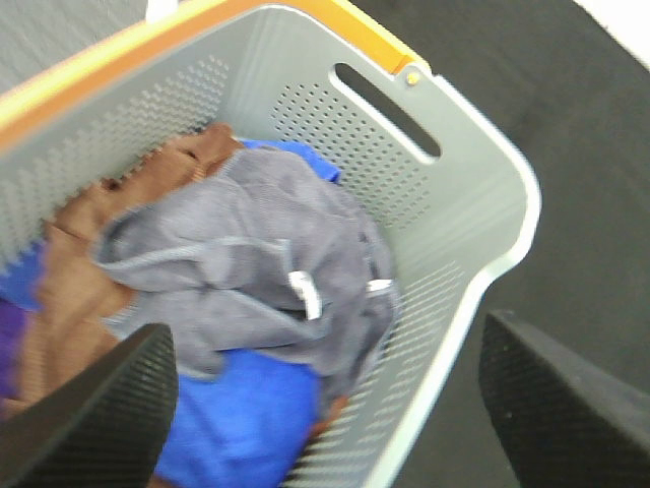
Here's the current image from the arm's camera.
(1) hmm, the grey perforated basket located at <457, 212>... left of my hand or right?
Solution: right
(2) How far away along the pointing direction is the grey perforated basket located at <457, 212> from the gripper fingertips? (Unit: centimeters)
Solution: 29.4cm
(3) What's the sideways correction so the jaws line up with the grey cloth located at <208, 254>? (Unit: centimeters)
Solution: left 7.2cm
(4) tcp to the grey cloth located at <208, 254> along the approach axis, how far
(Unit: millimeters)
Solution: 199mm
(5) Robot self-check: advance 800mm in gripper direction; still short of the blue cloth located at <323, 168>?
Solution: no
